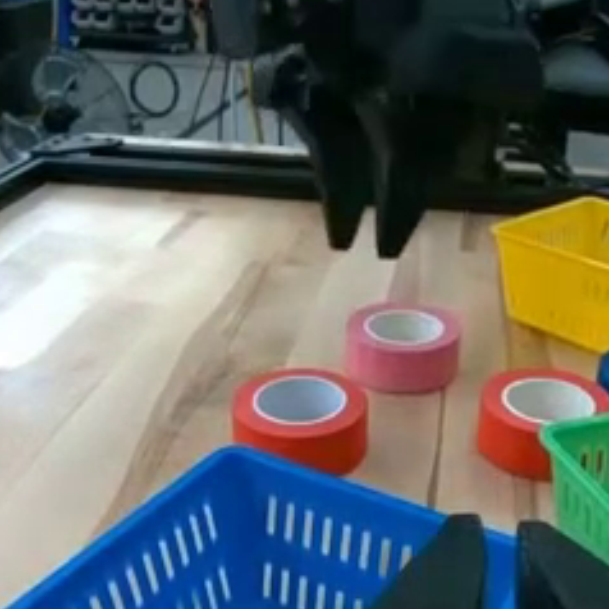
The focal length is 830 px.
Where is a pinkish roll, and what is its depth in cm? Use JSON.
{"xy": [403, 344], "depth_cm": 44.1}
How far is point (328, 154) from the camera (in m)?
0.437
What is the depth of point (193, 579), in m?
0.271
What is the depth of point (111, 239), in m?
0.627
